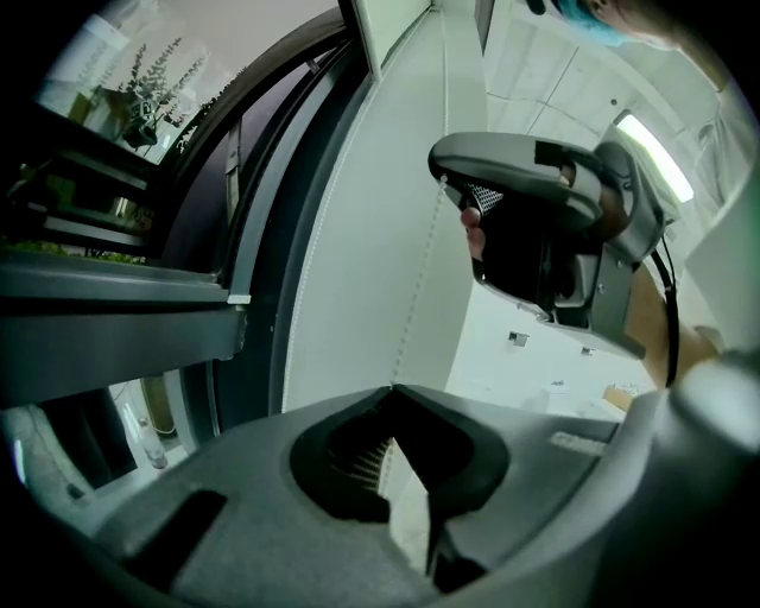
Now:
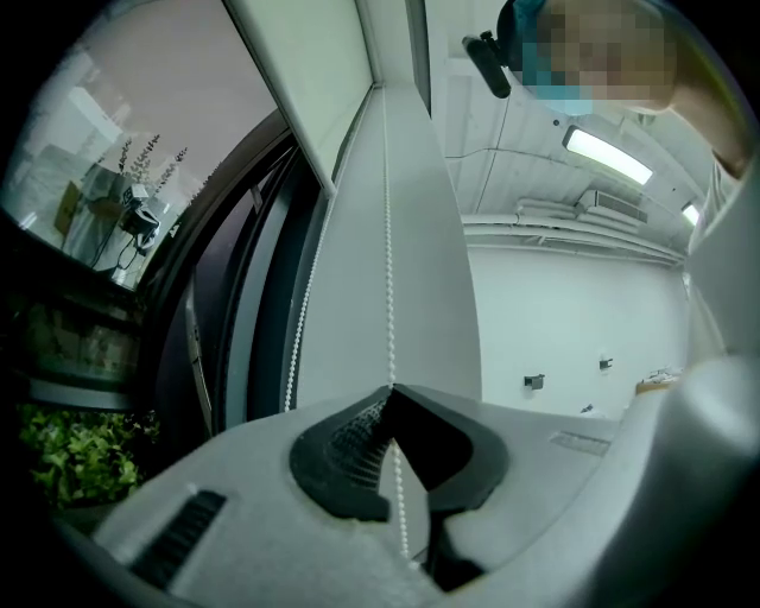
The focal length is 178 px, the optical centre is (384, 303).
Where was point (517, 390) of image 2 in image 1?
[501, 341]
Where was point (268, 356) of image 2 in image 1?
[310, 155]
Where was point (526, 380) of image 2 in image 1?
[511, 335]
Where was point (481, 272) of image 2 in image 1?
hidden
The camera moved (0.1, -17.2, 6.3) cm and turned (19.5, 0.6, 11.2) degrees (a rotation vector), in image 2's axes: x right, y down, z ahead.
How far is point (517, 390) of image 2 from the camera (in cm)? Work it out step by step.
Same point in image 1: (501, 341)
Lens distortion: too large to triangulate
Depth by eye ≈ 143.6 cm
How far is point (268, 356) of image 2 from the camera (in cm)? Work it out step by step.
Same point in image 1: (310, 155)
Lens distortion: too large to triangulate
Depth by eye ≈ 18.8 cm
